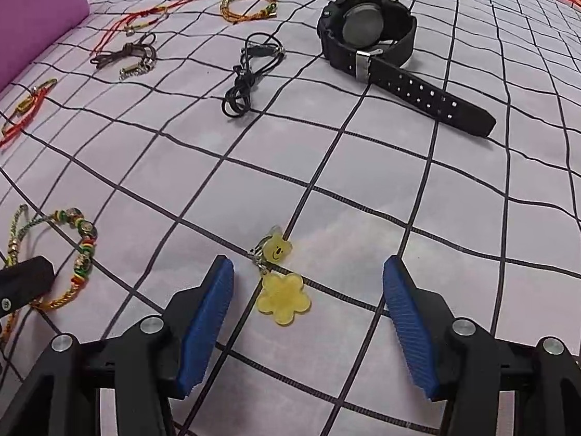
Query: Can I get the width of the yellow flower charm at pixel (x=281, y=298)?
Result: 2.0 centimetres
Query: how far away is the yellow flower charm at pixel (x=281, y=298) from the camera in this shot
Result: 11.7 centimetres
